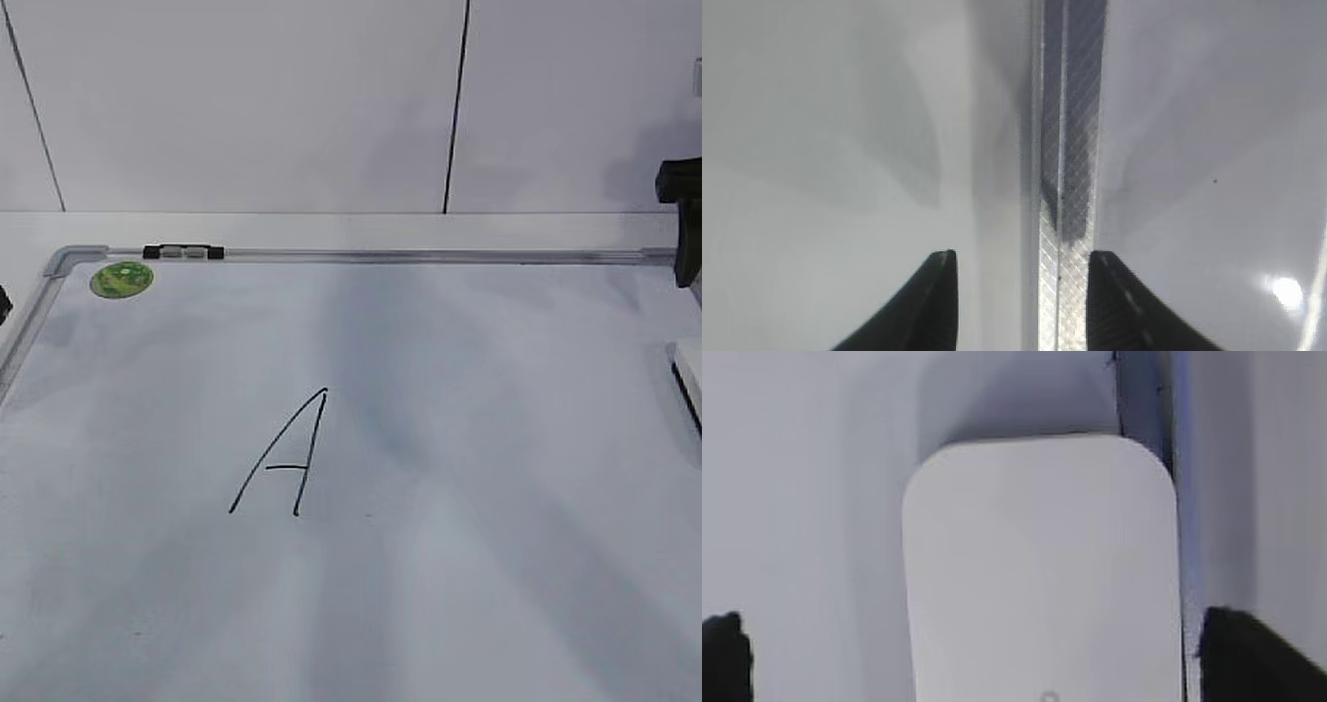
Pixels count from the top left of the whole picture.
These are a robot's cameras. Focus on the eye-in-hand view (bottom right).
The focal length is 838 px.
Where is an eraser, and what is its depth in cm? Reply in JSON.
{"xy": [1043, 675], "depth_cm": 19.9}
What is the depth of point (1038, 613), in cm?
19.5
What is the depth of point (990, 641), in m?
0.196
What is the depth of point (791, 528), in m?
0.217
